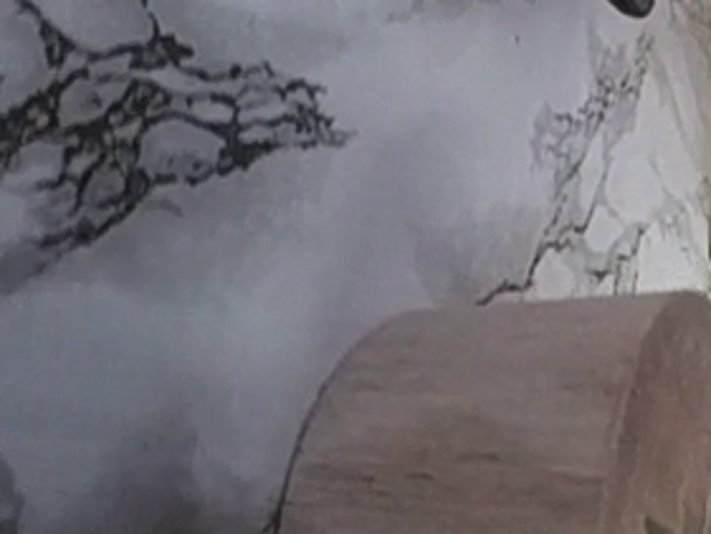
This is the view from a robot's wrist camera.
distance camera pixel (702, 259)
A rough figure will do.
around 32 centimeters
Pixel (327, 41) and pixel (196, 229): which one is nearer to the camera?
pixel (196, 229)
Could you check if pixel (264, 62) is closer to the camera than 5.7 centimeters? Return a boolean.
false
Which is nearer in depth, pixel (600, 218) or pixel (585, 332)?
pixel (585, 332)
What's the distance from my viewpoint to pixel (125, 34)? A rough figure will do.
around 11 centimeters
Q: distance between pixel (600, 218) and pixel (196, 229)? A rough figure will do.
around 15 centimeters
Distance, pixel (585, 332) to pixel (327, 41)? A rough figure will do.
around 6 centimeters
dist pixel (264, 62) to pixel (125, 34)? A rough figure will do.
around 3 centimeters
